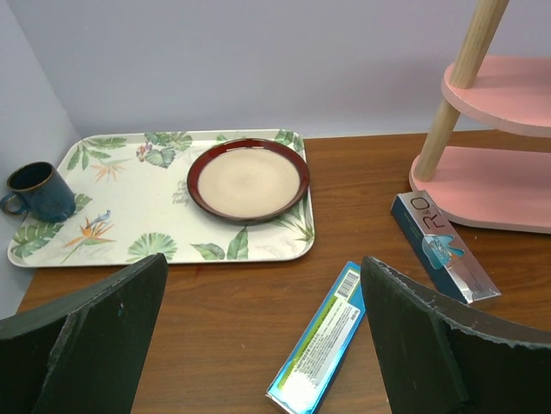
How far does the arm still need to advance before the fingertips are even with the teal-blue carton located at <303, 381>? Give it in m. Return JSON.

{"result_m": 0.015}

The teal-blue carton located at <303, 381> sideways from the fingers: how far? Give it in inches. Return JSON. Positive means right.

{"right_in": 1.2}

